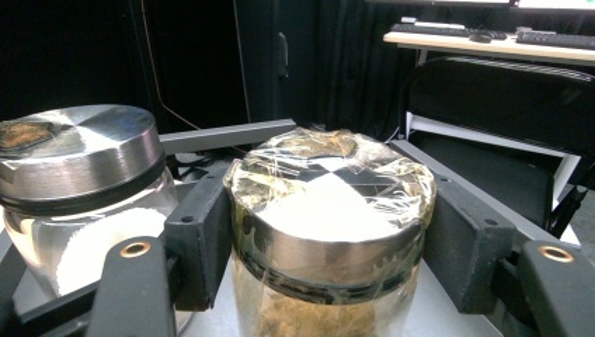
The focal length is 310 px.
The straight-line distance between the white-powder jar near (76, 156) and the keyboard near (451, 31) is 65.1 inches.
The photo places the white-powder jar near (76, 156) at a depth of 4.0 inches.
In camera coordinates, the keyboard near (451, 31) has a depth of 55.5 inches.
From the lens, the surface at (230, 34) is about 42.8 inches away.
The photo places the surface at (167, 242) at a depth of 2.7 inches.
